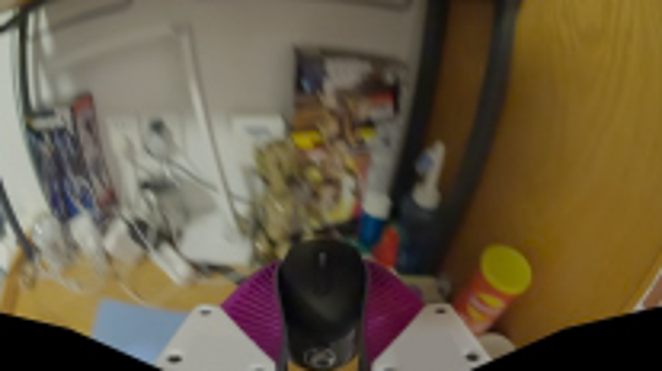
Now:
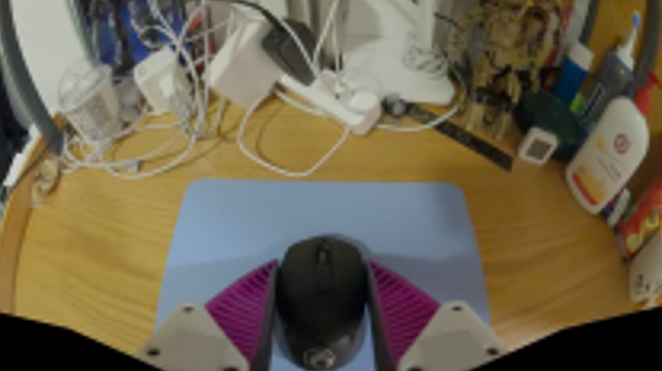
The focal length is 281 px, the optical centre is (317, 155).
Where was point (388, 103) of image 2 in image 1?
[199, 266]
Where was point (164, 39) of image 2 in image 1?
[86, 208]
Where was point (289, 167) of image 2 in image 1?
[144, 299]
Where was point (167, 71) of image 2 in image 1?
[88, 233]
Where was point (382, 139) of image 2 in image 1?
[194, 287]
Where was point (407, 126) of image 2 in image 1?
[212, 279]
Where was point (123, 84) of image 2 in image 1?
[66, 228]
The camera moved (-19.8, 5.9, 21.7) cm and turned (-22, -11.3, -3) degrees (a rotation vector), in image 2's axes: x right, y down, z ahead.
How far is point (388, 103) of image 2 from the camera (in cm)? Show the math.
Match in image 1: (199, 266)
Lens distortion: too large to triangulate
Depth: about 29.4 cm
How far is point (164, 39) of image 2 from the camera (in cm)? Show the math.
Match in image 1: (86, 208)
Lens distortion: too large to triangulate
Depth: about 31.6 cm
